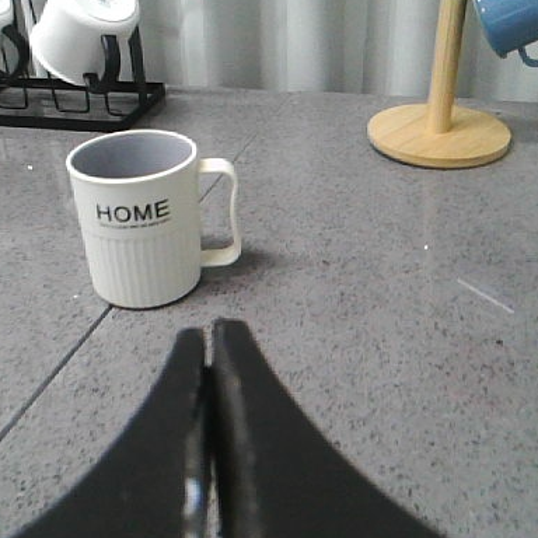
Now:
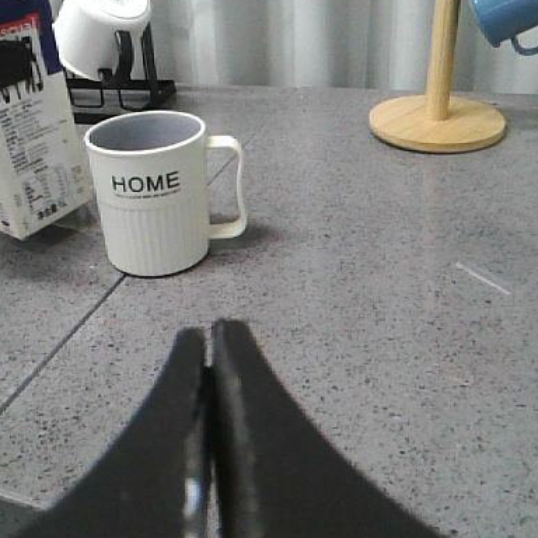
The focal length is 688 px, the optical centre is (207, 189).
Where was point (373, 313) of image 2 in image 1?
[377, 354]
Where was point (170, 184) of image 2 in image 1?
[159, 213]
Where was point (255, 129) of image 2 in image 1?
[248, 139]
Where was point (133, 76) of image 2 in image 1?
[121, 78]
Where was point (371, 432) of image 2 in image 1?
hidden
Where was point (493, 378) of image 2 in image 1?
[507, 434]
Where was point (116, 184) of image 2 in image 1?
[101, 213]
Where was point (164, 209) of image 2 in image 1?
[153, 239]
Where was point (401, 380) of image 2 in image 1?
[409, 435]
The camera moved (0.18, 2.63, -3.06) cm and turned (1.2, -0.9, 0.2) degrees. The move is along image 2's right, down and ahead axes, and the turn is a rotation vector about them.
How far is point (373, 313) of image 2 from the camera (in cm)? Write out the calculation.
Same point in image 1: (377, 354)
Lens distortion: small
Without the rotation = (377, 354) rotated by (-1.2, 0.9, -0.2) degrees = (390, 369)
Disparity in y = 369 - 313 = 56 px
Pixels from centre = 369 - 189 = 180 px
Depth = (focal length × move down - pixels from centre × move ahead) / disparity = (688 × 2.63 - 180 × (-3.06)) / 56 = (1809.44 - (-550.8)) / 56 = 2360.24 / 56 = 42.1 cm
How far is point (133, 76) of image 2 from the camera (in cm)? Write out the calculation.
Same point in image 1: (121, 78)
Lens distortion: small
Without the rotation = (121, 78) rotated by (-1.2, 0.9, -0.2) degrees = (132, 93)
Disparity in y = 93 - 76 = 17 px
Pixels from centre = 93 - 189 = -96 px
Depth = (focal length × move down - pixels from centre × move ahead) / disparity = (688 × 2.63 - (-96) × (-3.06)) / 17 = (1809.44 - 293.76) / 17 = 1515.68 / 17 = 89.2 cm
